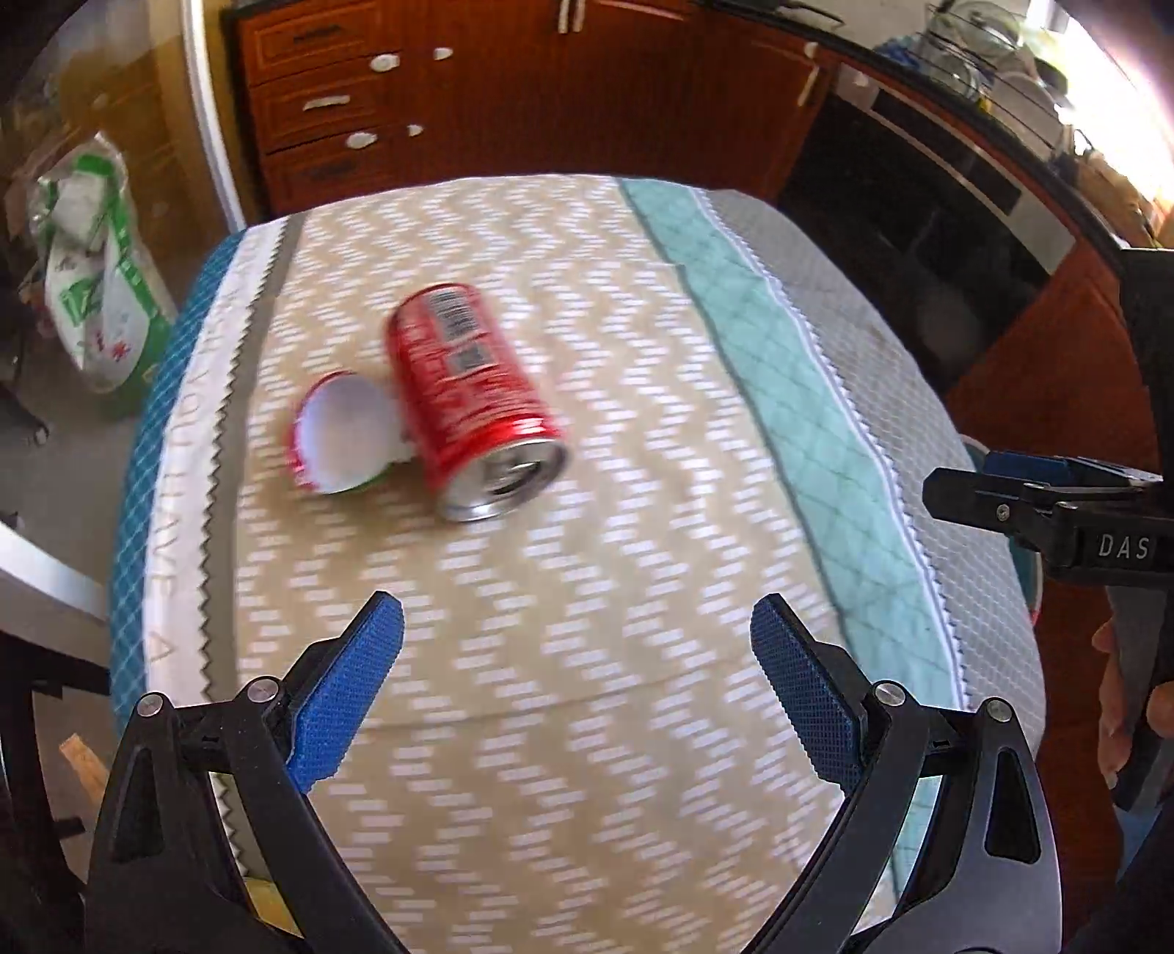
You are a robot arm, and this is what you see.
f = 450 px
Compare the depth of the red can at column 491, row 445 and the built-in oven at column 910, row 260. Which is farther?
It would be the built-in oven.
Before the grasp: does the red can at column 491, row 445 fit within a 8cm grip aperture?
yes
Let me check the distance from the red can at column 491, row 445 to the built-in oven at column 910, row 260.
Around 873mm, point to point.
